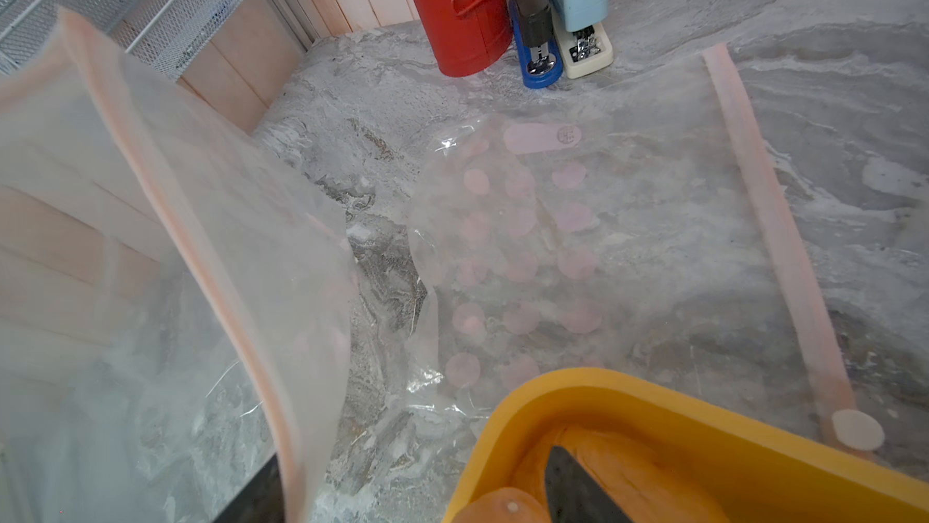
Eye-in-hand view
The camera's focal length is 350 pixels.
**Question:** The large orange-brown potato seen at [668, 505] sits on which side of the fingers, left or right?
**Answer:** right

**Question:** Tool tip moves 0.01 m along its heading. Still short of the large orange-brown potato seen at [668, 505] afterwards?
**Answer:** yes

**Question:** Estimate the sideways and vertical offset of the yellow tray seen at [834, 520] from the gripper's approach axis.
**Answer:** right by 0.161 m / down by 0.055 m

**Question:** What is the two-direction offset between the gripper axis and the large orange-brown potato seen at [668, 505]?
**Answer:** right by 0.096 m / down by 0.050 m

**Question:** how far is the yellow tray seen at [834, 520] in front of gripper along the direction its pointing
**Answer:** approximately 0.021 m

